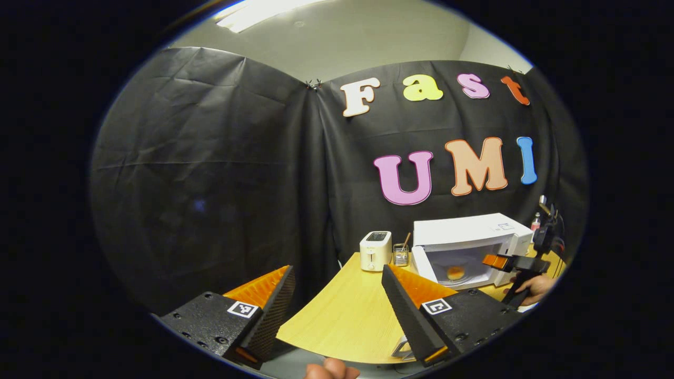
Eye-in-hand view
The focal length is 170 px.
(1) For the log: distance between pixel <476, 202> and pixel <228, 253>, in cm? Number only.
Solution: 110.1
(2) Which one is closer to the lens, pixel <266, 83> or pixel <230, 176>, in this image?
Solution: pixel <230, 176>
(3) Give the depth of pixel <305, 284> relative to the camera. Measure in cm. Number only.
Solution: 74.0
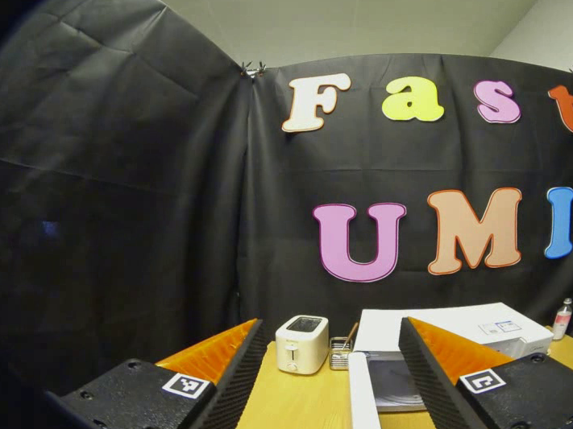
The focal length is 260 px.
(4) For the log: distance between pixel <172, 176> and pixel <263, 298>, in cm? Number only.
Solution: 58.5
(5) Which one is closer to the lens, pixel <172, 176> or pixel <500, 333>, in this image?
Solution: pixel <500, 333>
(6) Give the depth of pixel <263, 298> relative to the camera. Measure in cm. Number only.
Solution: 93.3
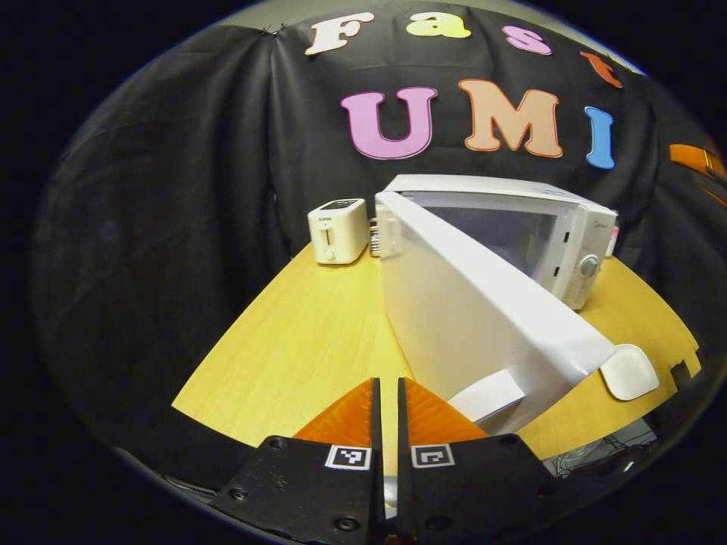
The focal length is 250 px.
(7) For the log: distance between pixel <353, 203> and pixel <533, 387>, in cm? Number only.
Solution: 66.6
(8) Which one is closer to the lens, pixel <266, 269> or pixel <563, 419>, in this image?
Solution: pixel <563, 419>
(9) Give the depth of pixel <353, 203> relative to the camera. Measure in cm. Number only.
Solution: 67.2
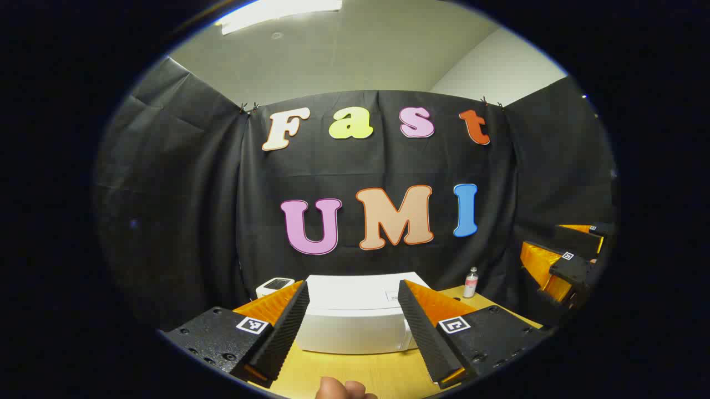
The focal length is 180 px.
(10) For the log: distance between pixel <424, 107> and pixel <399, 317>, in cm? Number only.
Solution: 110.8
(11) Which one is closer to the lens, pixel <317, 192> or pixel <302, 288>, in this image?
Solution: pixel <302, 288>
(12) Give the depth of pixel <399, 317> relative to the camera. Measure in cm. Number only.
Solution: 33.4
